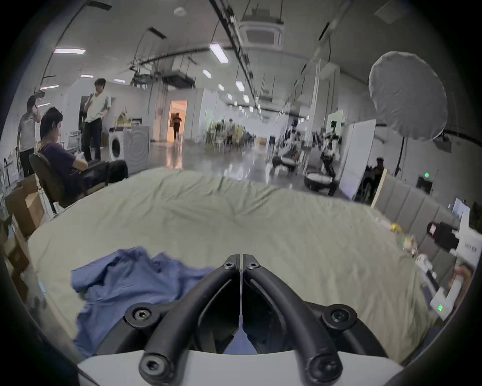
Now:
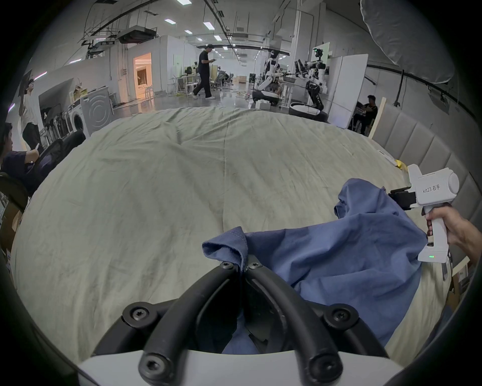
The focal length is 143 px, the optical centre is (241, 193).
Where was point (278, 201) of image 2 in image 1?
[298, 262]
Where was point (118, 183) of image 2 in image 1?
[196, 237]
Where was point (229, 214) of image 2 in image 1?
[274, 267]
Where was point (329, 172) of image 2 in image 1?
[330, 244]
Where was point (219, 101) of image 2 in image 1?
[241, 161]
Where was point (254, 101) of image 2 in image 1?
[274, 166]
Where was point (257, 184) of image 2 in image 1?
[287, 252]
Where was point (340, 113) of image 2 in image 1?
[350, 180]
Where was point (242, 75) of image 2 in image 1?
[263, 137]
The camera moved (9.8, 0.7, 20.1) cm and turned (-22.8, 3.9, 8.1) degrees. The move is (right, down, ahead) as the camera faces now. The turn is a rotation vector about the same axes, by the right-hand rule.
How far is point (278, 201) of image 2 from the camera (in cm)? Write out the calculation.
In image 1: (298, 262)
Lens distortion: too large to triangulate
Estimated depth ≈ 23.1 cm
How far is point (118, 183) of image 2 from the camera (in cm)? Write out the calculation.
In image 1: (196, 237)
Lens distortion: too large to triangulate
Estimated depth ≈ 22.5 cm
